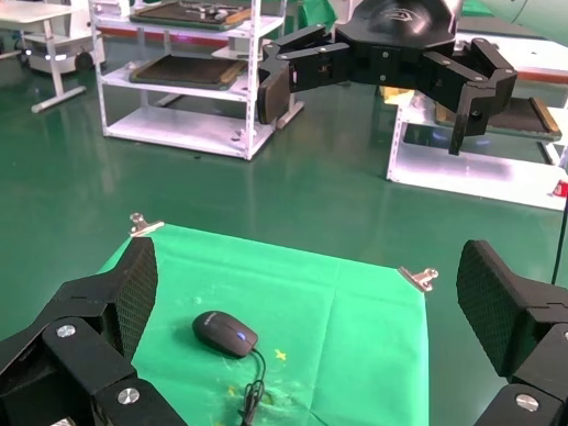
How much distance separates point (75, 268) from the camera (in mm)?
1868

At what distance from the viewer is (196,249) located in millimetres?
875

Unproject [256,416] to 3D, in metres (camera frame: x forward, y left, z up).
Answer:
(0.603, 0.035, -0.261)

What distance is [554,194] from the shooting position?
7.970 ft

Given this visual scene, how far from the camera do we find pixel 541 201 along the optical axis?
237.9 cm

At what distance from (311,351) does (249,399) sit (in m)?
0.124

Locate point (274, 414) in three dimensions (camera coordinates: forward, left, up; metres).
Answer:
(0.608, 0.013, -0.260)

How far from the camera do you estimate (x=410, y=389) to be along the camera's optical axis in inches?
25.70

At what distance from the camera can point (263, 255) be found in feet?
2.863

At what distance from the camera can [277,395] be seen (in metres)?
0.631

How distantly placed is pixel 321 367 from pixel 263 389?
3.61 inches

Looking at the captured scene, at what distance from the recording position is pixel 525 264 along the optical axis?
6.546ft

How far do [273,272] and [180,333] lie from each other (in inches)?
7.82

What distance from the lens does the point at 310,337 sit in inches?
28.30

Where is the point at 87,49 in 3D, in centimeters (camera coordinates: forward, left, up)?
(381.7, 157.0, 130.1)
